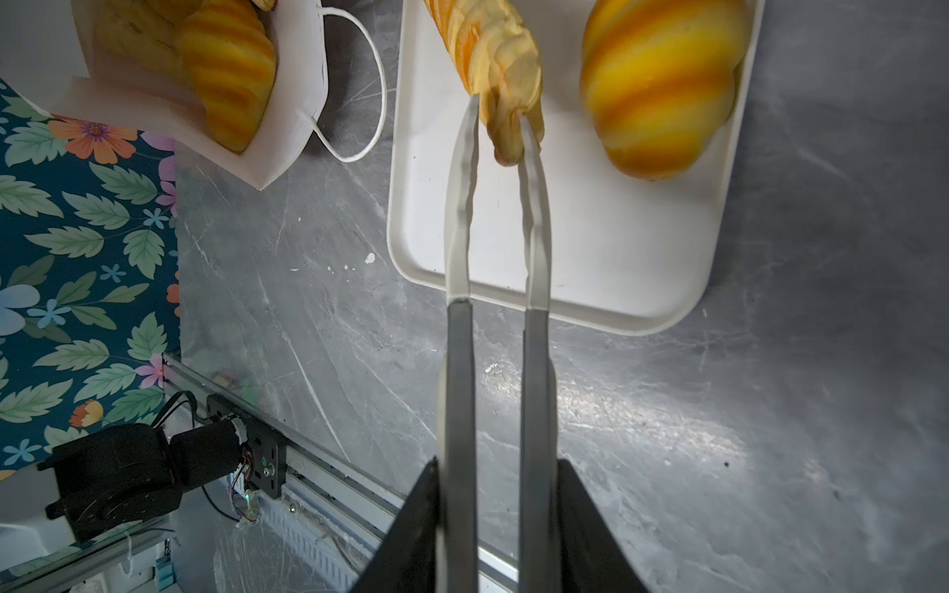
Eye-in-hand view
Operator: The croissant at (x=505, y=81) sideways from the fingers: how far (inches)?
Robot: 0.2 inches right
Operator: From what the wrist cam shows, up or down to be dead-on the croissant at (x=505, y=81)?
Robot: up
Operator: How much reach is still needed along the approach axis to get level with the croissant at (x=505, y=81) (inches)?
Robot: 3.4 inches
Operator: vertical distance from gripper axis to the tray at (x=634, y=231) (gripper frame) (inches)?
Robot: 1.2 inches up
